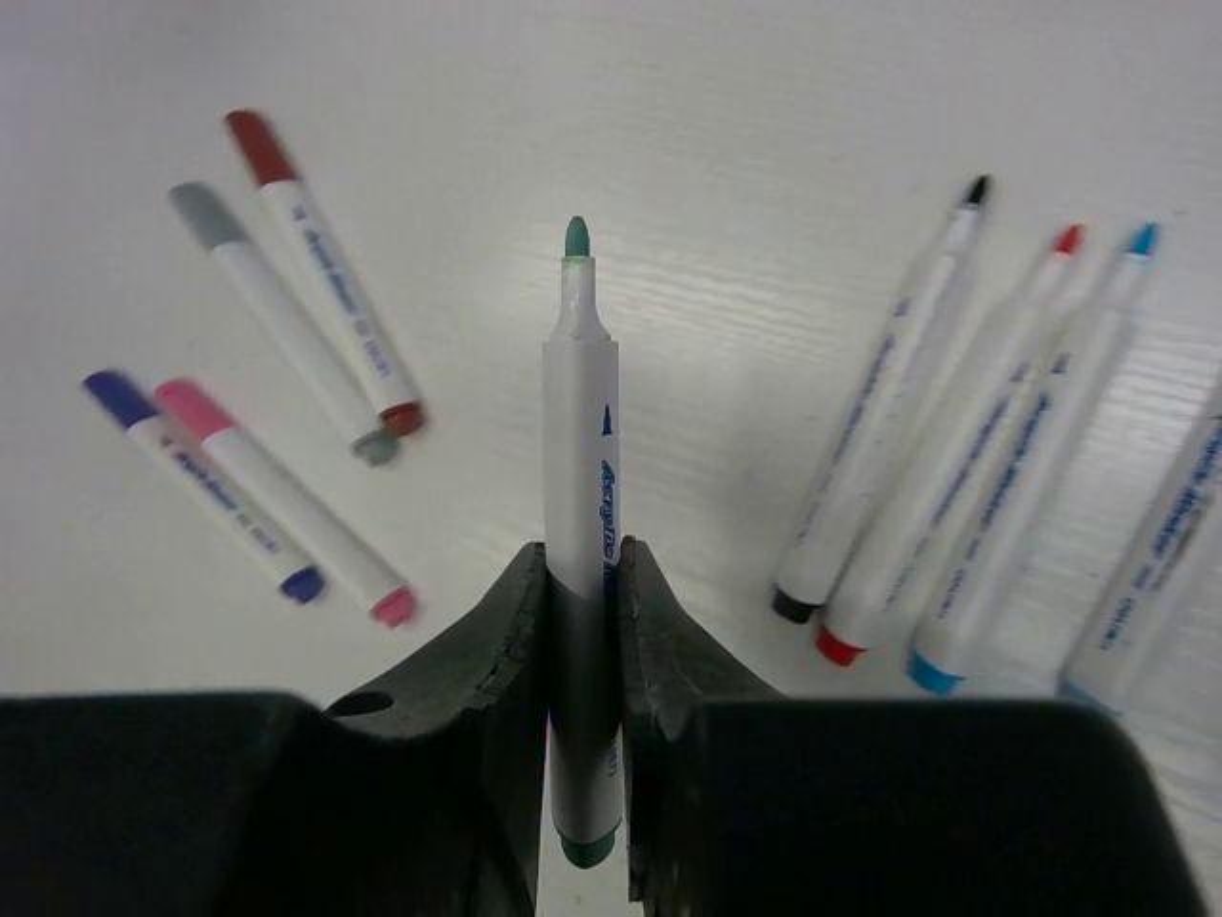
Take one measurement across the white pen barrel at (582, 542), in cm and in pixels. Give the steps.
Real size ≈ 1.2 cm
Edges: (545, 543), (620, 542)
Size in pixels = √((620 − 545)² + (543 − 542)²) = 75 px
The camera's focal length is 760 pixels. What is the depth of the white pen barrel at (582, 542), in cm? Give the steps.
Distance from the camera = focal length × real size / size in pixels = 760 × 1.2 / 75 = 12.2 cm
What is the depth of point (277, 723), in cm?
3.4
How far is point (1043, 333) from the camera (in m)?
0.166
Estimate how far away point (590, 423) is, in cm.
12.1
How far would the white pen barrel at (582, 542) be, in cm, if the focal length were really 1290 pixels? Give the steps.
Distance from the camera = focal length × real size / size in pixels = 1290 × 1.2 / 75 = 20.6 cm
